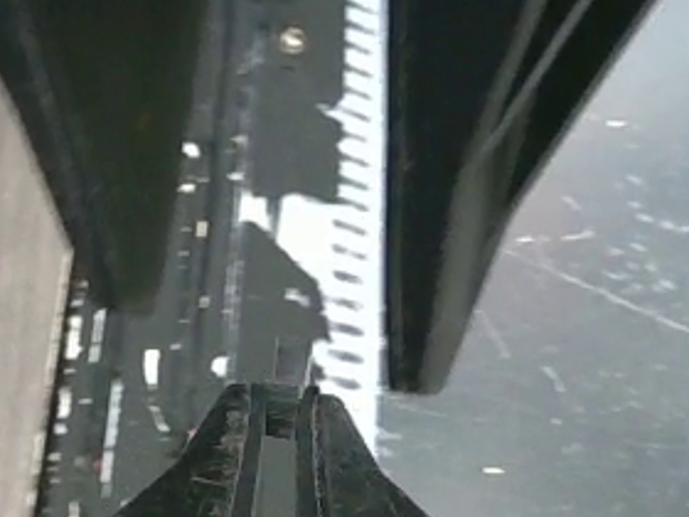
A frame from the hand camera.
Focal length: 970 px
**Question:** For my depth test, please say which of the point at (414, 333) and the point at (222, 323) is the farther object. Return JSON.
**Answer:** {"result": "point at (222, 323)"}

**Question:** What's the length of the vector from the point at (414, 333) to the point at (222, 323) (centimetres)? Return JSON.
**Answer:** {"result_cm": 24.1}

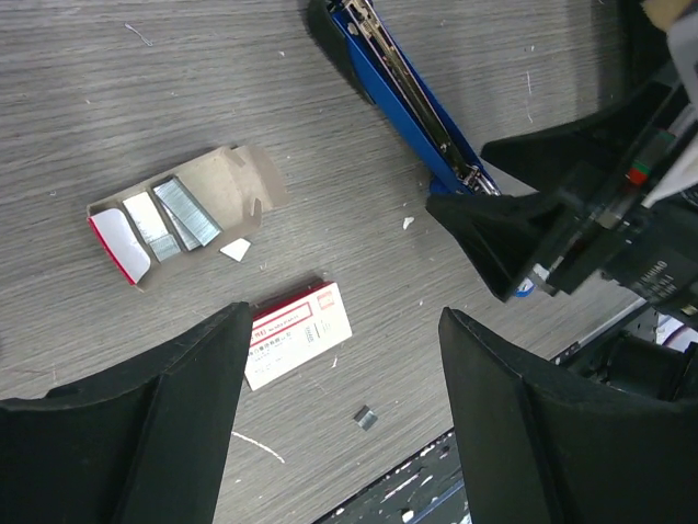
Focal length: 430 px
**Question:** For my depth test, please say which of the torn-open cardboard tray @ (224, 180) and the red-and-white box @ (297, 333) is the farther object. Return JSON.
**Answer:** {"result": "red-and-white box"}

**Question:** What's the length of the vector from the red-and-white box @ (297, 333) to the point at (338, 416) (centimetres)? Return JSON.
**Answer:** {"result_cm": 8.6}

